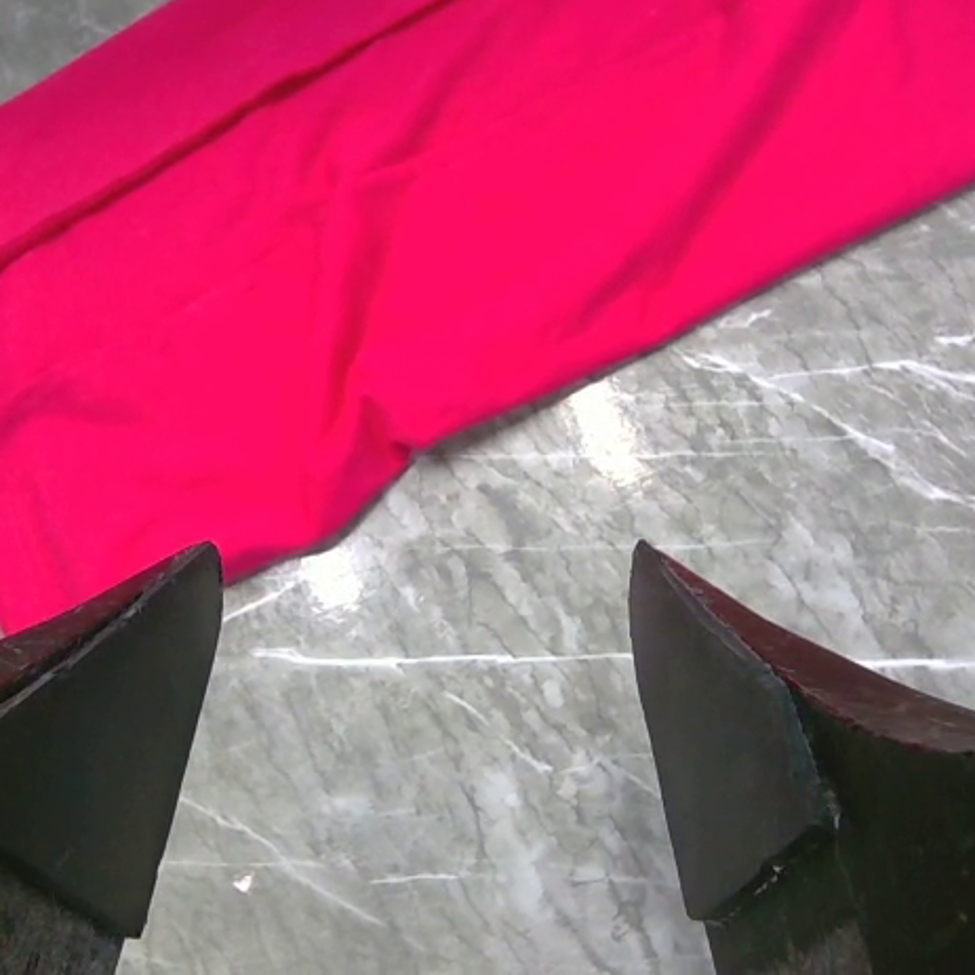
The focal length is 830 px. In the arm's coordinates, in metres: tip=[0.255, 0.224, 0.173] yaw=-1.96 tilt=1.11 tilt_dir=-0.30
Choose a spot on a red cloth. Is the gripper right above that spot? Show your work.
Red cloth: at (337, 211)
Where the gripper would land: (513, 615)
Error right in the image ~ -0.070 m
Error up in the image ~ 0.166 m
Image right, in the arm's axes = (cos(yaw), sin(yaw)) = (cos(-1.96), sin(-1.96)) = (-0.379, -0.925)
Image up, in the arm's axes = (-sin(yaw), cos(yaw)) = (0.925, -0.379)
Move = error right * image right + error up * image up = -0.070 * (-0.379, -0.925) + 0.166 * (0.925, -0.379) = (0.180, 0.002) m
Target = tip + move = (0.255, 0.224) + (0.180, 0.002) = (0.435, 0.226) m
Distance to move = sqrt(0.180**2 + 0.002**2) = 0.180 m
Lined up (within 0.02 m)? 0.180 >= 0.02, so no
